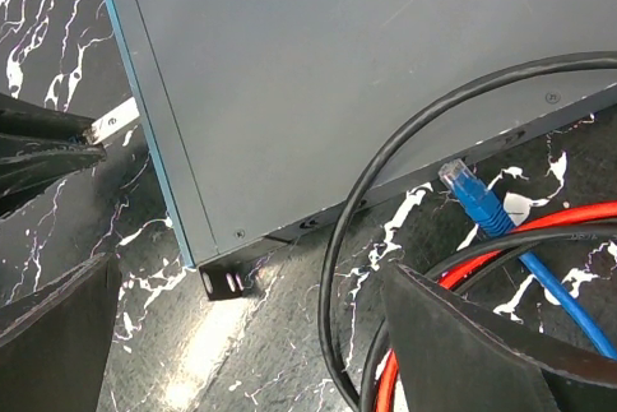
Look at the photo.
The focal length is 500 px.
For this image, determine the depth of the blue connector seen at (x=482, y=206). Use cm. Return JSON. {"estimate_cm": 23}
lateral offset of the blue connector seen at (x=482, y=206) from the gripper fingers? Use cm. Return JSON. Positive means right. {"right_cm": 11}
